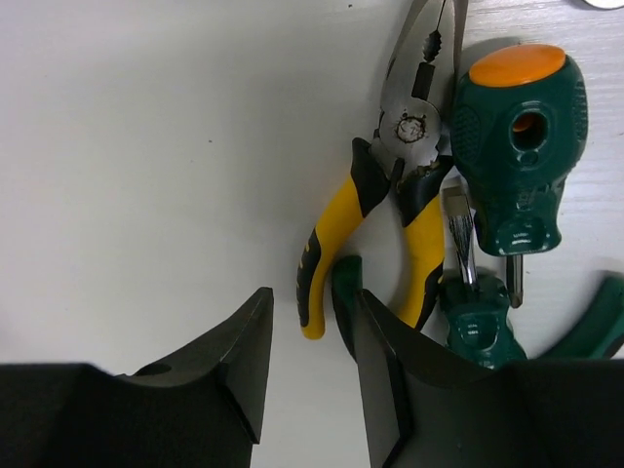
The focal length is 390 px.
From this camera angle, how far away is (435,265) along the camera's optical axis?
140 mm

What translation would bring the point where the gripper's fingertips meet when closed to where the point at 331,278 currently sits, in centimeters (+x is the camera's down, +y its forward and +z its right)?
(-0.4, 1.8, 0.8)

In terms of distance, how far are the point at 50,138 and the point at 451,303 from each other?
6.82 inches

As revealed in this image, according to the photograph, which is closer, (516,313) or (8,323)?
(516,313)

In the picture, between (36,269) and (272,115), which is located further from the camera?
(36,269)

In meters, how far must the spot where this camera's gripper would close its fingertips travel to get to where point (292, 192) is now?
0.040

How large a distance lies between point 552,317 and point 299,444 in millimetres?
180

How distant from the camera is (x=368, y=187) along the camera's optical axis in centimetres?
12.8

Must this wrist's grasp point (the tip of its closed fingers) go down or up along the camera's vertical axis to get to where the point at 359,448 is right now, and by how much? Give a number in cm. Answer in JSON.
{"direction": "down", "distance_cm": 11.4}

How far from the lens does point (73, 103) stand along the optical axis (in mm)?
145

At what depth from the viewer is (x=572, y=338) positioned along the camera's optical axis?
0.157 m

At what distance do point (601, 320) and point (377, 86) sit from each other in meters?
0.121

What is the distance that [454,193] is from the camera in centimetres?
13.4

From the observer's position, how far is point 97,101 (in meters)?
0.143

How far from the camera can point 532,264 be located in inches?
5.78

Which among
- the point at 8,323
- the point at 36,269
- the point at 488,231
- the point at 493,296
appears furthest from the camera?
the point at 8,323

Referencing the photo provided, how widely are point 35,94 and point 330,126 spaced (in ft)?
0.376

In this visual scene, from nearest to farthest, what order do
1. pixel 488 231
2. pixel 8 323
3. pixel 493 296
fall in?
1. pixel 488 231
2. pixel 493 296
3. pixel 8 323

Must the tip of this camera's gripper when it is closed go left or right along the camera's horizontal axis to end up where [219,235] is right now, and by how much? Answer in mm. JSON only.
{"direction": "left", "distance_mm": 41}

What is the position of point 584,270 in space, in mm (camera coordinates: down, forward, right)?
(12, 144, 101)

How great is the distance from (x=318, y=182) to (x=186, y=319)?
11.3 centimetres

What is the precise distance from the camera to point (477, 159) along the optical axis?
10.1 cm

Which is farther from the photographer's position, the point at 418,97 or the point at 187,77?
the point at 187,77

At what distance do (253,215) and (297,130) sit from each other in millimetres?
43

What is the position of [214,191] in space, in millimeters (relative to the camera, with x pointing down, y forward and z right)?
(-19, 156, -43)

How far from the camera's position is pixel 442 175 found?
12.3cm

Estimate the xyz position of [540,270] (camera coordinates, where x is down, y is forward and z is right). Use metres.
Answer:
(0.012, 0.148, 0.086)
